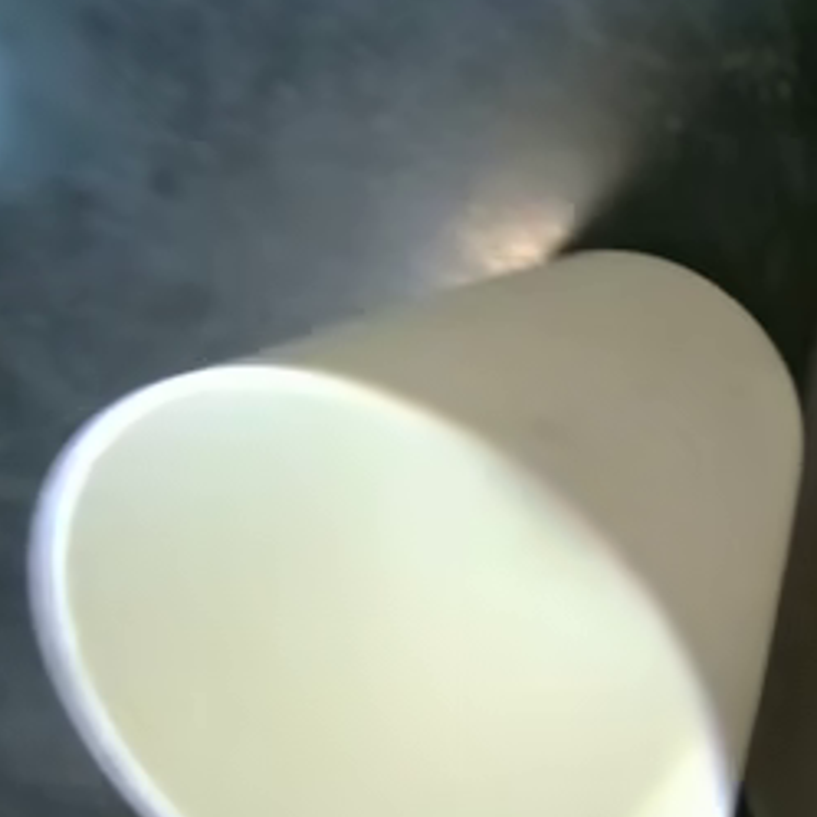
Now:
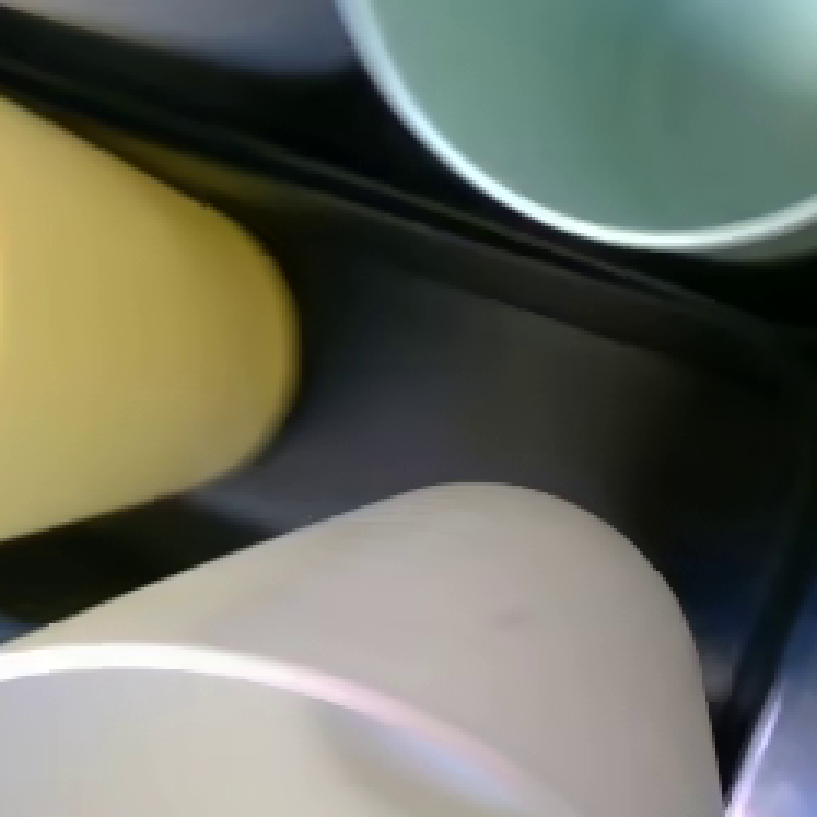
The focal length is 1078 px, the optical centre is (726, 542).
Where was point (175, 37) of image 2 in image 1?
out of view
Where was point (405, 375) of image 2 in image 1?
out of view
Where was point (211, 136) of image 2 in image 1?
out of view
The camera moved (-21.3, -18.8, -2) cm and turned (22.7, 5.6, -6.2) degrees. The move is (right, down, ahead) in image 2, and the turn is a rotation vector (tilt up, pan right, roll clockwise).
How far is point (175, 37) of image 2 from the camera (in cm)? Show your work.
Match in image 1: out of view, so can't triangulate
Depth by eye ≈ 19.2 cm
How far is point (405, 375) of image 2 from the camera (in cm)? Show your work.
Match in image 1: out of view, so can't triangulate
Depth by eye ≈ 19.4 cm
